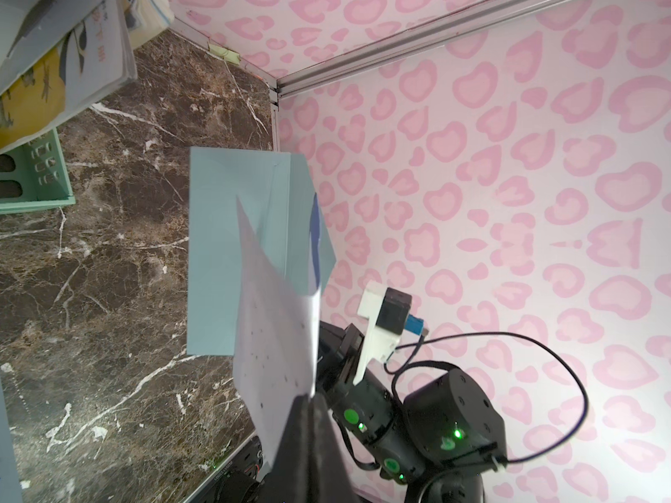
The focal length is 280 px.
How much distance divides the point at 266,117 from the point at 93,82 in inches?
20.28

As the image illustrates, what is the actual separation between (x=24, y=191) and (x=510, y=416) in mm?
838

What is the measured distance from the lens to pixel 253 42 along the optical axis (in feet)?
1.710

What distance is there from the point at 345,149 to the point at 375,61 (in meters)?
0.173

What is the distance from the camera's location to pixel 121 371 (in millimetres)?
355

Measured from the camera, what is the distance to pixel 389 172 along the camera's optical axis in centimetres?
63.0

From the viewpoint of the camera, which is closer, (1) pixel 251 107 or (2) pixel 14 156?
(2) pixel 14 156

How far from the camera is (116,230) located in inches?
13.49

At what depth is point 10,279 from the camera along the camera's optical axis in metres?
0.257

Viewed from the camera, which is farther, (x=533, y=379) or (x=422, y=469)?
(x=533, y=379)

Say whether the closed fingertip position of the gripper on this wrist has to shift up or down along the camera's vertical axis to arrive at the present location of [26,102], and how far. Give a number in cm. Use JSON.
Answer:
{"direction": "up", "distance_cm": 15.1}

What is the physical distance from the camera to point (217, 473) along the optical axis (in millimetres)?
503

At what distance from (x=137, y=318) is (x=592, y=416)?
2.544 ft

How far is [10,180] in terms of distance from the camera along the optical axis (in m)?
0.252

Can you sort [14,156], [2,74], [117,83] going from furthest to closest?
[14,156]
[2,74]
[117,83]

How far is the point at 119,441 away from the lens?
354 mm

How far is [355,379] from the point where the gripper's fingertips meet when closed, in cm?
19.1

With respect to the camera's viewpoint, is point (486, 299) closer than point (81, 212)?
No

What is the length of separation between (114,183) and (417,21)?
1.840 feet

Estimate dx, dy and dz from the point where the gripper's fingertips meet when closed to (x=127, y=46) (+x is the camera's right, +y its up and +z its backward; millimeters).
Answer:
(-91, 142, -30)

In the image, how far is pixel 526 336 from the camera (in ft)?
1.748

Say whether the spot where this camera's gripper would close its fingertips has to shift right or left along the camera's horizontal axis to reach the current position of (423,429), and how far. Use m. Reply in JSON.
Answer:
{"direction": "right", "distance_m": 0.086}

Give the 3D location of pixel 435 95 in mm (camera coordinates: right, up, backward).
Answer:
(191, 285, -570)

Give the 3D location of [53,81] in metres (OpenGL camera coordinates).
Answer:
(-0.176, 0.100, -0.159)

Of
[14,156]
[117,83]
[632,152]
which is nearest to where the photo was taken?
[117,83]

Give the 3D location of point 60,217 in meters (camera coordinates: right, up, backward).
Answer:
(-0.314, 0.037, -0.291)

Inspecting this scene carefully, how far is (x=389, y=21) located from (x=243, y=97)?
0.299 meters
